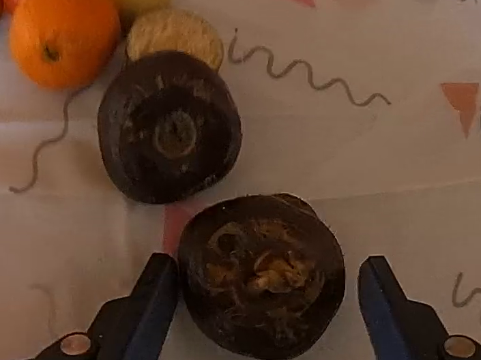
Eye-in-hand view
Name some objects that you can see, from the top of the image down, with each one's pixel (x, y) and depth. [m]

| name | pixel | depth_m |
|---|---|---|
| small yellow fruit | [186, 32] | 0.133 |
| dark brown round vegetable | [169, 128] | 0.110 |
| dark brown round vegetable | [263, 277] | 0.101 |

